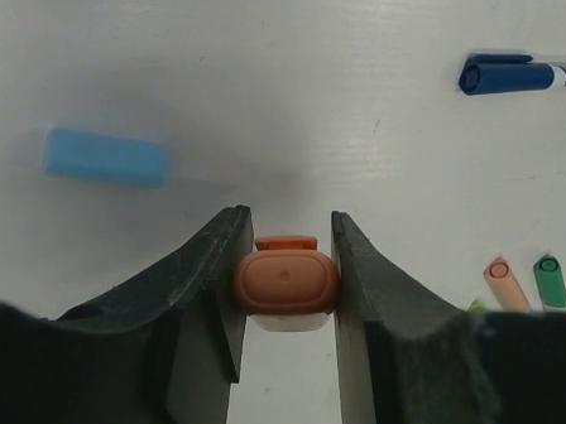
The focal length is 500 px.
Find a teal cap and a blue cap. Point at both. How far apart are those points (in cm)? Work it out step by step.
Teal cap: pixel (546, 268), depth ≈ 25.3 cm
Blue cap: pixel (490, 72), depth ≈ 18.1 cm
Gap across the image ≈ 10.3 cm
Depth gap = 25.3 - 18.1 = 7.2 cm
Total distance = √(gap across the image² + depth gap²) = √(10.3² + 7.2²) = 12.6 cm
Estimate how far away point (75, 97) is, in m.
0.130
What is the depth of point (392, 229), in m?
0.199
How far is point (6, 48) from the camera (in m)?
0.119
